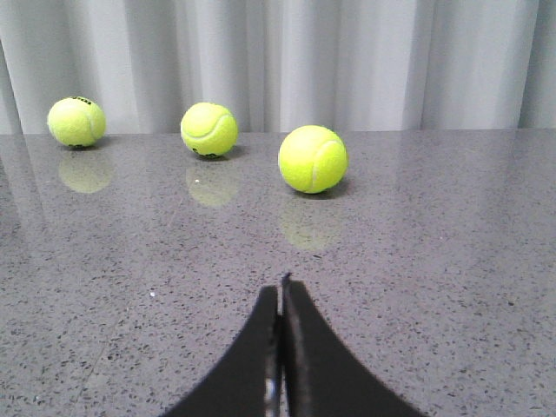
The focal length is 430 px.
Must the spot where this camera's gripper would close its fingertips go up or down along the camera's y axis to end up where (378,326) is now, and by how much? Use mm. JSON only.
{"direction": "down", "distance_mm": 42}

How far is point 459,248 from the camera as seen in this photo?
331mm

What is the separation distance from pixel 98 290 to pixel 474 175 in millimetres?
397

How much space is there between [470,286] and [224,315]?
0.163m

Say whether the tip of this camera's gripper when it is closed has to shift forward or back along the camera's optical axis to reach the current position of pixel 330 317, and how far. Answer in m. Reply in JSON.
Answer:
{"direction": "forward", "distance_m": 0.140}

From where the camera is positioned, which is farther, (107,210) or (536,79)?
(536,79)

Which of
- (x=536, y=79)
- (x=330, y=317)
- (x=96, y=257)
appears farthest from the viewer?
(x=536, y=79)

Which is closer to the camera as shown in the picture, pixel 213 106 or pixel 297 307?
pixel 297 307

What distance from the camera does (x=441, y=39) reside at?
0.619 meters

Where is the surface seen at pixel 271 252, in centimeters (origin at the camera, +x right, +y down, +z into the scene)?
(-0.3, 4.1, 32.5)

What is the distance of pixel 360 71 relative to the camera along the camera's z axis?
629 mm

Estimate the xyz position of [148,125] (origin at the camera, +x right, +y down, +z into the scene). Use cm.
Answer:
(-18.9, -10.9, 64.2)

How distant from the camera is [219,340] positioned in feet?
0.781

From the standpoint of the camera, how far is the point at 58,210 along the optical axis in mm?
394

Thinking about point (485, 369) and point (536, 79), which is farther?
point (536, 79)

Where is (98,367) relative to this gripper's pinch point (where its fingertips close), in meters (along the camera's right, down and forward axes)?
(-0.093, 0.055, 0.104)

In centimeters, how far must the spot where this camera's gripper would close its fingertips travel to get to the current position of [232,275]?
18.4

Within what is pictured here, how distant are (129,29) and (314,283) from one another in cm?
46.4

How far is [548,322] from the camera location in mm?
253

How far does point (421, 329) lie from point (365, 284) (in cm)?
5.0

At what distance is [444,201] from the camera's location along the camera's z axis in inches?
16.21

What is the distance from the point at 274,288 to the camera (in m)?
0.107

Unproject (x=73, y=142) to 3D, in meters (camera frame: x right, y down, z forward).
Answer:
(-0.256, -0.072, 0.548)

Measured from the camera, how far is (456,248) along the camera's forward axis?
13.08 inches

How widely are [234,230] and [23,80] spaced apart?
1.498 ft

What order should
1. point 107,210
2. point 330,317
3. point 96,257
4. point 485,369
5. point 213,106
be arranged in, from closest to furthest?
point 485,369 < point 330,317 < point 96,257 < point 107,210 < point 213,106
